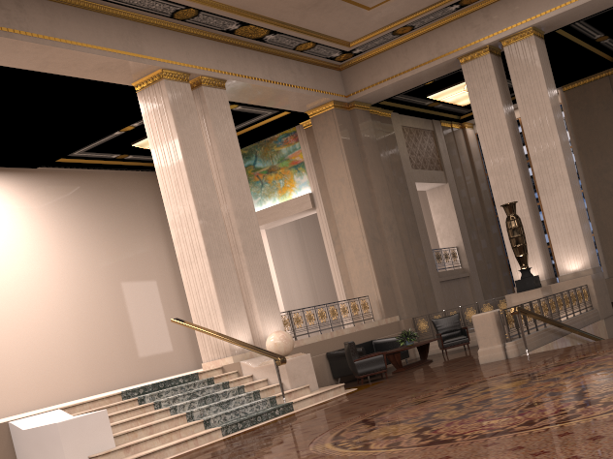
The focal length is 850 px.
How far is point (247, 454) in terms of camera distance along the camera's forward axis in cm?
922

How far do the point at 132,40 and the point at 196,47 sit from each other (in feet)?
5.59

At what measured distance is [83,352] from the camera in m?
19.6

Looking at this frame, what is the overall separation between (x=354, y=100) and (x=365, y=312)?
16.7 feet

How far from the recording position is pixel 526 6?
1843 cm

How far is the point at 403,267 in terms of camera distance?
2088 centimetres

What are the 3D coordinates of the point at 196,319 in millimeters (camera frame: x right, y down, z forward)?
(-1997, 1634, 15514)

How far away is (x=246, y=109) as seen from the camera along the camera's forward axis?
65.9 ft

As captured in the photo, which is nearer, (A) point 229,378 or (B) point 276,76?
(A) point 229,378

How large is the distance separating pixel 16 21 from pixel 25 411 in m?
8.55

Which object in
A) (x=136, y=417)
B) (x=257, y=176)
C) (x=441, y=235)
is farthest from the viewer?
(x=441, y=235)

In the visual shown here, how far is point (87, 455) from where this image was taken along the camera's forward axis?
419 inches

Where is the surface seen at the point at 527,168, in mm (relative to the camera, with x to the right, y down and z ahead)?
(4944, -1344, 19252)

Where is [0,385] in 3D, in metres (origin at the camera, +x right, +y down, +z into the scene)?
(-6.33, 3.25, 17.67)

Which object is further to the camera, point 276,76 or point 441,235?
point 441,235

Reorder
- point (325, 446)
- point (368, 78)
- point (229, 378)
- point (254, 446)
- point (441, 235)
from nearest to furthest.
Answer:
1. point (325, 446)
2. point (254, 446)
3. point (229, 378)
4. point (368, 78)
5. point (441, 235)

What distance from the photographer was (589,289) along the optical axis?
57.9 ft

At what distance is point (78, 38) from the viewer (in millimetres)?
14101

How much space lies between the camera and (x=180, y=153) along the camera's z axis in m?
15.6

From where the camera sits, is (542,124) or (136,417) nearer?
(136,417)

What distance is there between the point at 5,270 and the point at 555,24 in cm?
1292

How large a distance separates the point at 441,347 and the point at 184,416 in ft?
24.6

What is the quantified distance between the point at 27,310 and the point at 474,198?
1363 centimetres
